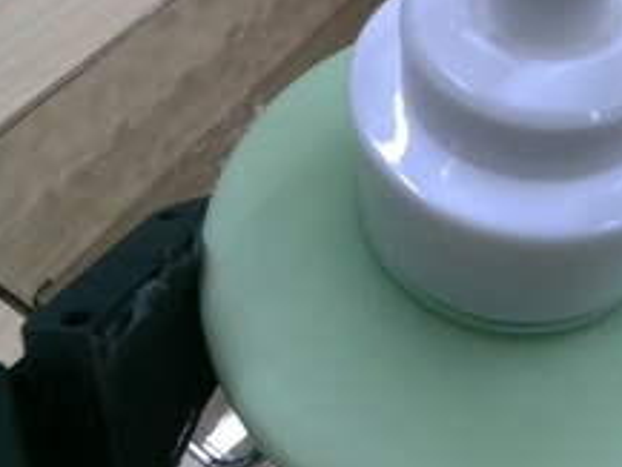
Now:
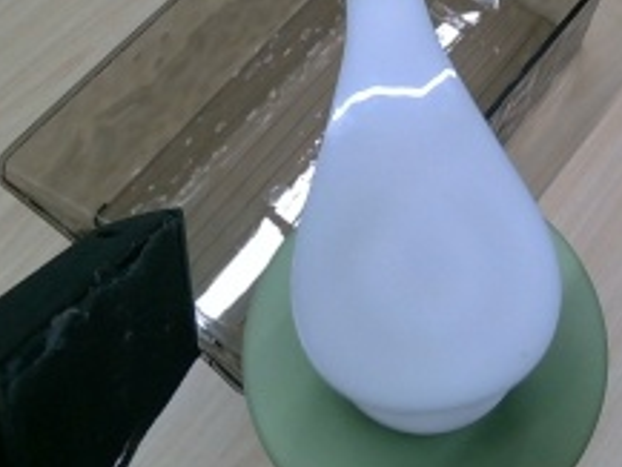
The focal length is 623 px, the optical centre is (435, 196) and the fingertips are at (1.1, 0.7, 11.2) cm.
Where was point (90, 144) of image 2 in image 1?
[35, 198]
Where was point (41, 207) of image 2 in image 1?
out of view
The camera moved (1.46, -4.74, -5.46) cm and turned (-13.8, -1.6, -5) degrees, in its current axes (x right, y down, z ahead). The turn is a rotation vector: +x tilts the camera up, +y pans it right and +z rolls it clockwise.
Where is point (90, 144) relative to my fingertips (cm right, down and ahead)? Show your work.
Match in image 1: (35, 198)
Lens distortion: small
With the camera's turn undone = (35, 198) rotated by (13.8, 1.6, 5) degrees = (54, 11)
Parallax in y = 11 - 144 = -133 px
Pixels from centre = 11 - 196 = -185 px
Depth = (focal length * move down - pixels from centre * move ahead) / parallax = (623 * (-4.74) - (-185) * (-5.46)) / (-133) = (-2953.02 - 1010.1) / (-133) = -3963.12 / (-133) = 29.8 cm
Right of the camera ~ -16.7 cm
Down from the camera ~ -2.5 cm
From the fingertips = (right, down, depth) - fingertips = (-16.7, -2.5, 29.8) - (1.1, 0.7, 11.2) = (-17.8, -3.2, 18.6) cm
Is that point where the fingertips would close? no
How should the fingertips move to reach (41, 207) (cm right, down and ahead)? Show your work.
Match in image 1: out of view, so can't triangulate
Depth ~ 25.7 cm
Right of the camera ~ -16.4 cm
Down from the camera ~ 0.5 cm
From the fingertips = (right, down, depth) - fingertips = (-16.4, 0.5, 25.7) - (1.1, 0.7, 11.2) = (-17.5, -0.2, 14.5) cm
Is that point where the fingertips would close? no
